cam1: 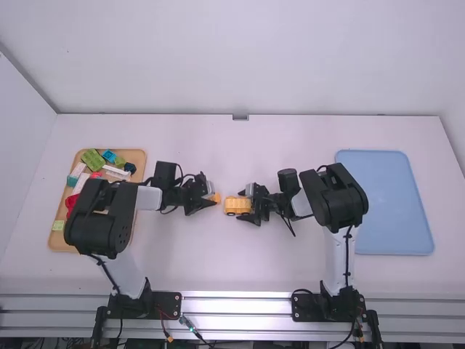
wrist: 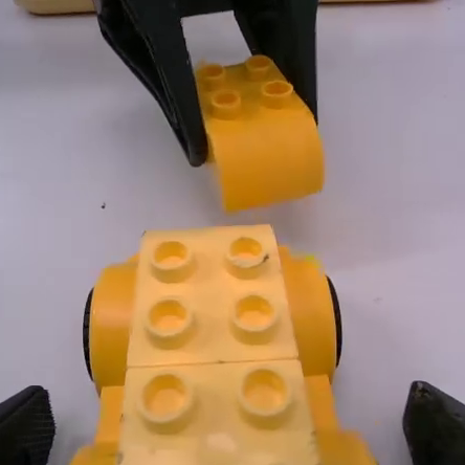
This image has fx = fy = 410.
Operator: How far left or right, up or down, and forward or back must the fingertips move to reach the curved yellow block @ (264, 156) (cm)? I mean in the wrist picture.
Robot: right: 1.1, up: 4.7, forward: 4.9
